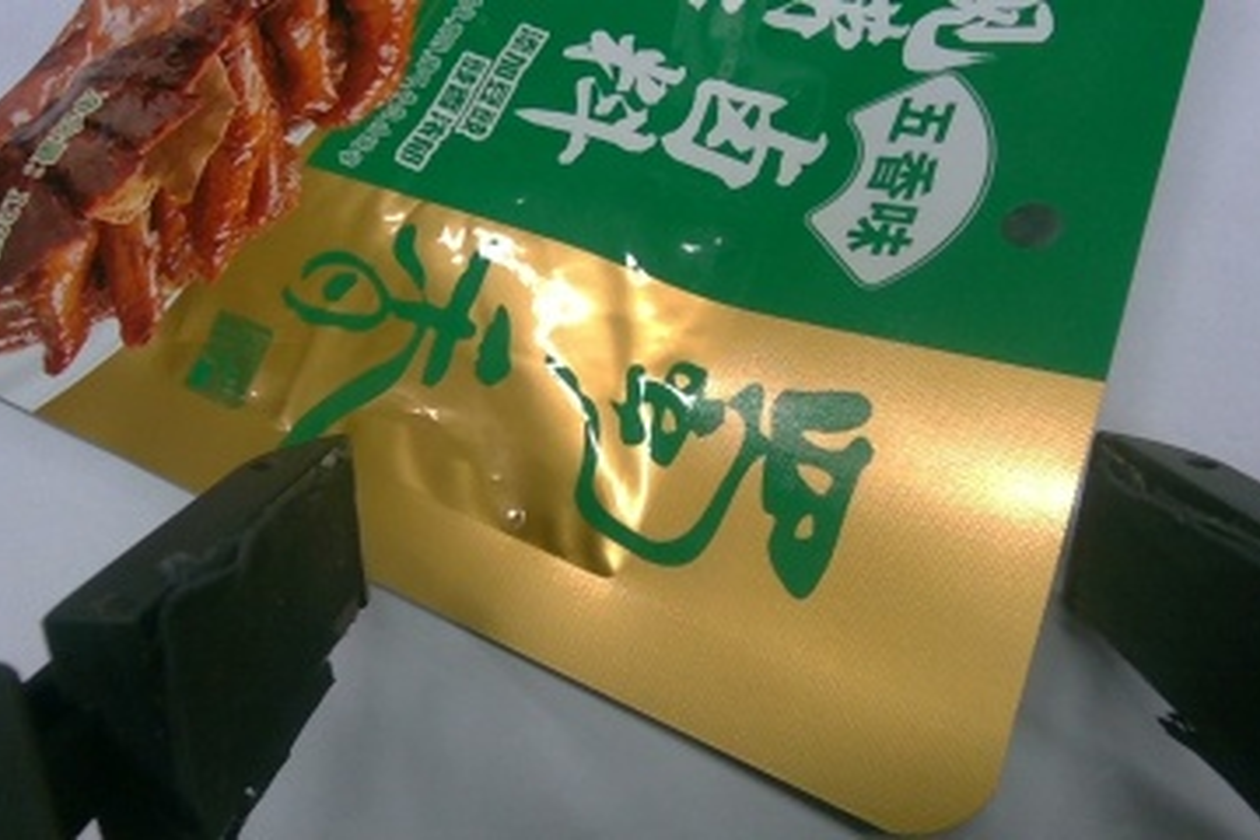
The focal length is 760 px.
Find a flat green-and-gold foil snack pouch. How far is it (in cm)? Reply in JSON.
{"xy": [642, 348], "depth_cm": 11.5}
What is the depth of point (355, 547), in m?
0.088
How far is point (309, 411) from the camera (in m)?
0.122
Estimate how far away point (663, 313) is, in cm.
11.6
